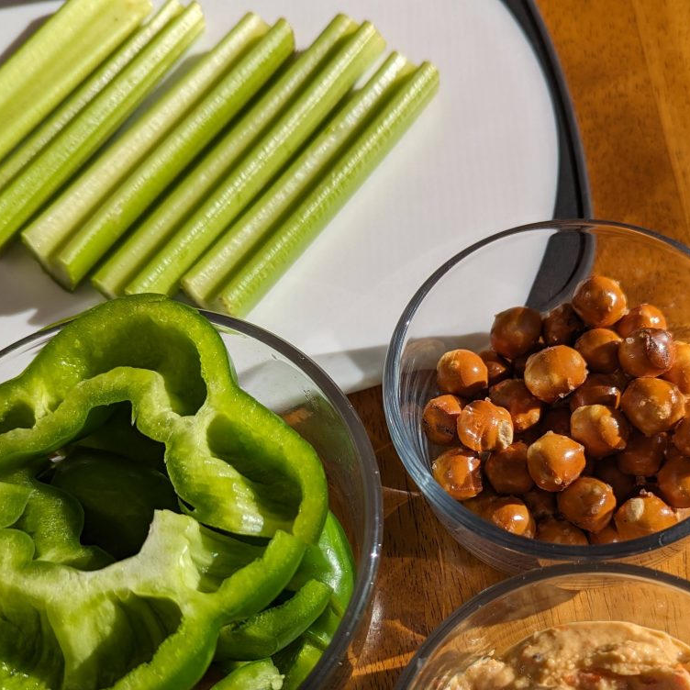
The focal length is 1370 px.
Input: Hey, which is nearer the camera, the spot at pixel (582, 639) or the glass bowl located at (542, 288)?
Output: The spot at pixel (582, 639).
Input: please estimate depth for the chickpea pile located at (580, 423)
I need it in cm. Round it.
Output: 30 cm.
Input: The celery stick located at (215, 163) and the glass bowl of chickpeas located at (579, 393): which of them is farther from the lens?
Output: The celery stick.
